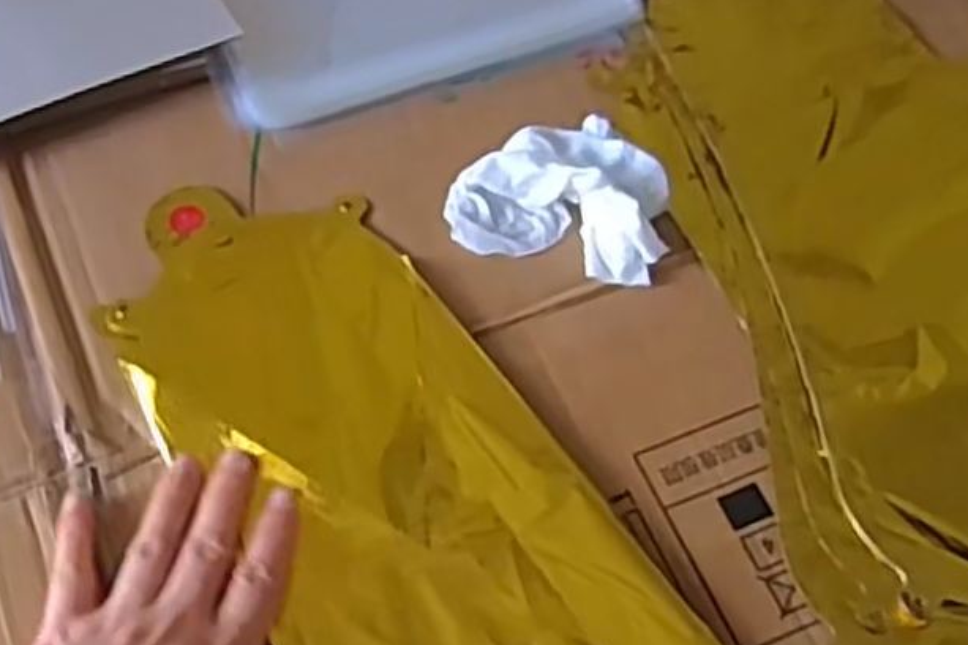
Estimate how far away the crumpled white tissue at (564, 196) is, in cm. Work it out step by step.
Edge pixels: (444, 202), (669, 202)
True size ≈ 10.1 cm
Size in pixels = 669 − 444 = 225 px
Focal length ≈ 1090 px
Distance from the camera = focal length × true size ÷ size in pixels = 1090 × 10.1 ÷ 225 = 48.9 cm
